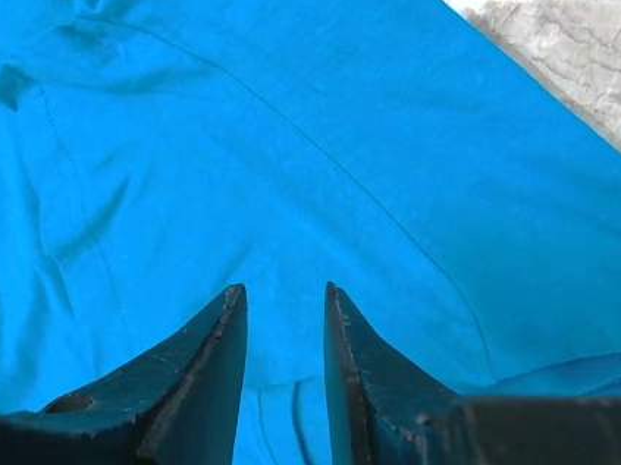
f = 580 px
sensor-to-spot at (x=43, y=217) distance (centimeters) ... 26.9
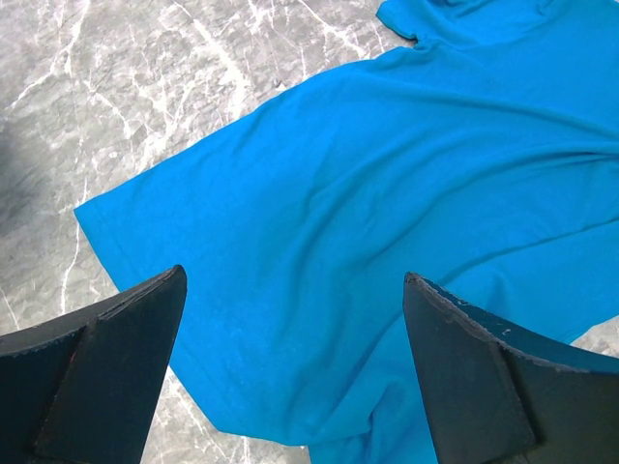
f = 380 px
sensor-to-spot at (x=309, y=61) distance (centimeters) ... 39.2
